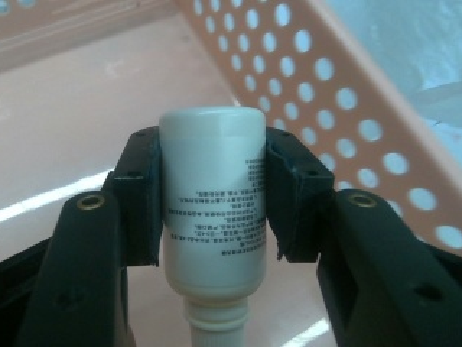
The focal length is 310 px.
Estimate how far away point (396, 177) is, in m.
0.116
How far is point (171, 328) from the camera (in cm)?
15.2
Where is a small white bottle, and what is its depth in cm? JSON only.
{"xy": [211, 136], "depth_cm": 7.7}
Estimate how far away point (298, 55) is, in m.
0.134
